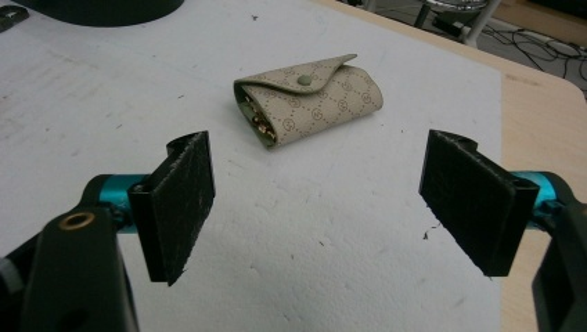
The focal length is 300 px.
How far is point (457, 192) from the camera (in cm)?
9.2
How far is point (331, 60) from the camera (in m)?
0.243
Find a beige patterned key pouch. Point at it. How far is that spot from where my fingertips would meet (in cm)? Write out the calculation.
Where the fingertips would meet: pixel (316, 183), depth ≈ 11.2 cm
Beige patterned key pouch: pixel (296, 100), depth ≈ 21.2 cm
Ahead = object depth − fingertip depth = 21.2 − 11.2 = 10.0 cm
Right of the fingertips ≈ -0.6 cm
Down from the fingertips ≈ -5.2 cm
Total distance = √(ahead² + right² + down²) = √(10.0² + (-0.6)² + (-5.2)²) = 11.3 cm
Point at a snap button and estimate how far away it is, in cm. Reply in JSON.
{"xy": [305, 79], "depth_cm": 21.7}
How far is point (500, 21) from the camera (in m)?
1.982
